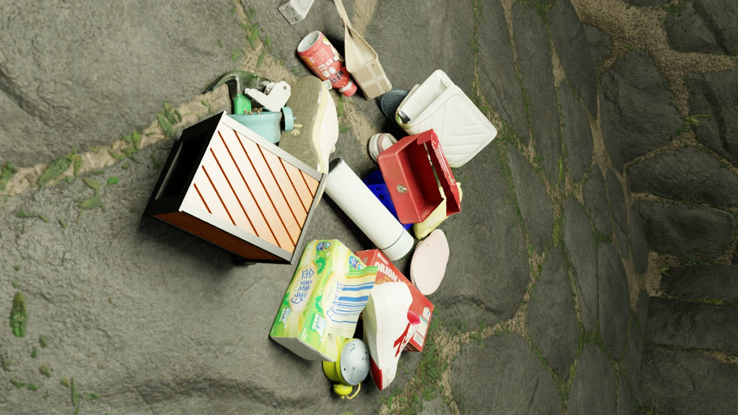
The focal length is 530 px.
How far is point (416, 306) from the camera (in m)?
1.06
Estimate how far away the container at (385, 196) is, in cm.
111.1
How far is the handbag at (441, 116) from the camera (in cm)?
113.5
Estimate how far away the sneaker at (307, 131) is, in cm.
95.6
